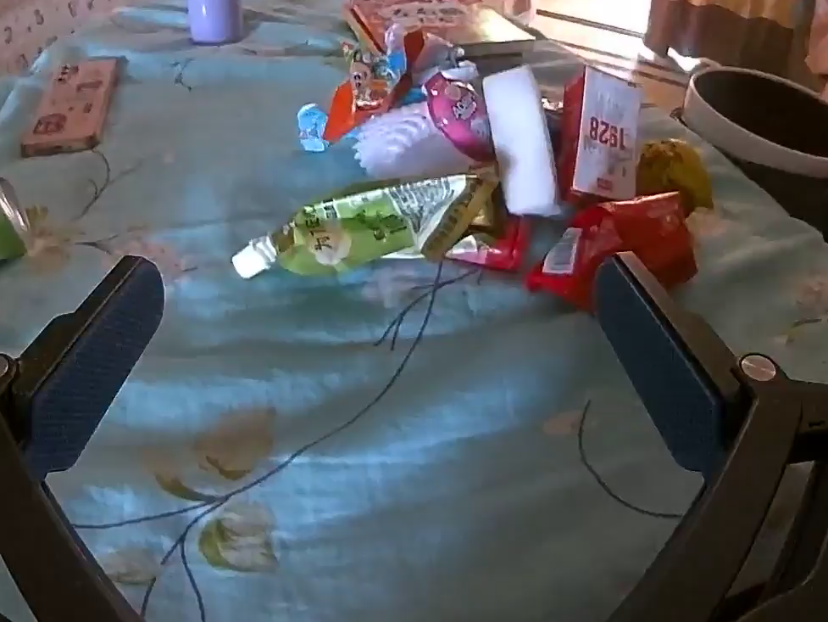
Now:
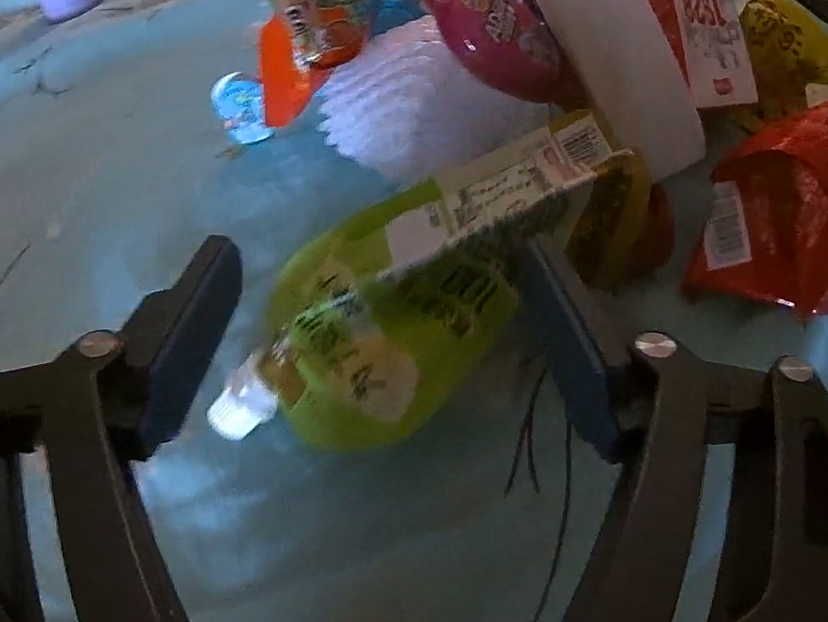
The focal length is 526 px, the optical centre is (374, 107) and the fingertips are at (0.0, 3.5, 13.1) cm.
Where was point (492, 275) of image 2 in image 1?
[406, 222]
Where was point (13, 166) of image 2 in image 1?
[146, 119]
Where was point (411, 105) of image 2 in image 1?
[402, 139]
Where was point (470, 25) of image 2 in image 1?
[445, 105]
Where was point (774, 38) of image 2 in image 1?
[658, 163]
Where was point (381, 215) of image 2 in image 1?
[364, 188]
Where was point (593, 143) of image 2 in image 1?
[483, 177]
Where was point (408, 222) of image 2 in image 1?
[377, 191]
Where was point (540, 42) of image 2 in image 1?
[485, 126]
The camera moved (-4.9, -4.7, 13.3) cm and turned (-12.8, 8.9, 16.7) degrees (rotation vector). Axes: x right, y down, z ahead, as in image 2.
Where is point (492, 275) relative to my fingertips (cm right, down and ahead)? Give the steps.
In image 1: (406, 222)
Lens distortion: small
With the camera's turn undone = (406, 222) rotated by (12.8, -8.9, -16.7) degrees = (339, 102)
Shift in y = 102 - 275 = -173 px
Pixels from centre = 102 - 107 = -5 px
Depth = (focal length * move down - pixels from centre * move ahead) / shift = (526 * (-4.7) - (-5) * 13.3) / (-173) = (-2472.2 - (-66.5)) / (-173) = -2405.7 / (-173) = 13.9 cm
Right of the camera: about 3.3 cm
Down from the camera: about 4.7 cm
From the fingertips = (right, down, depth) - fingertips = (3.3, 4.7, 13.9) - (0.0, 3.5, 13.1) = (3.3, 1.2, 0.8) cm
Would closing now pinch that exact spot? maybe
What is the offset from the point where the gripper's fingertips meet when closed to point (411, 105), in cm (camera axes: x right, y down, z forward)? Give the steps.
In image 1: (402, 139)
Lens distortion: small
With the camera's turn undone = (402, 139) rotated by (12.8, -8.9, -16.7) degrees = (312, 24)
Shift in x = 312 - 411 = -99 px
Pixels from centre = 312 - 374 = -62 px
Depth = (focal length * move right - pixels from centre * move ahead) / shift = (526 * (-4.9) - (-62) * 13.3) / (-99) = (-2577.4 - (-824.6)) / (-99) = -1752.8 / (-99) = 17.7 cm
Right of the camera = (x - centre x) * depth / focal length = (411 - 374) * 17.7 / 526 = 1.2 cm
Down from the camera = (y - centre y) * depth / focal length = (105 - 107) * 17.7 / 526 = -0.1 cm
From the fingertips = (right, down, depth) - fingertips = (1.2, -0.1, 17.7) - (0.0, 3.5, 13.1) = (1.2, -3.6, 4.6) cm
Would closing now pinch that exact spot? no
